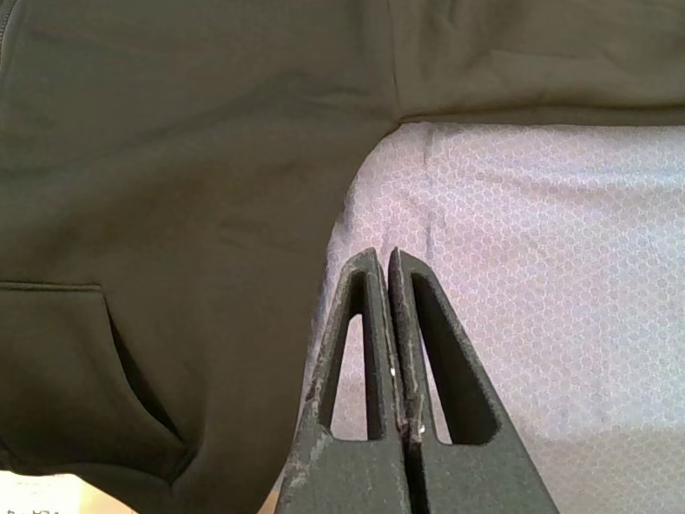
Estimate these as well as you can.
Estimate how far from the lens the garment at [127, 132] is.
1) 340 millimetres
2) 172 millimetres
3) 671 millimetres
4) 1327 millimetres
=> 1
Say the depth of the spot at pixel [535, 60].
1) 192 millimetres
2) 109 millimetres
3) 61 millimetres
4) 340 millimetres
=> 4
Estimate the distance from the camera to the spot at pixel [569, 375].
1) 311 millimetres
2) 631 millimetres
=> 1
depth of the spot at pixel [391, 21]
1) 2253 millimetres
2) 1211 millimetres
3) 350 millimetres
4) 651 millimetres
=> 3
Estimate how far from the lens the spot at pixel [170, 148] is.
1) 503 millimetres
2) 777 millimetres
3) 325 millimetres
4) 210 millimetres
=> 3
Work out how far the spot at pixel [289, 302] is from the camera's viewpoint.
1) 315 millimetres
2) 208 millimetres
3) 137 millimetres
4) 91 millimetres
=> 1
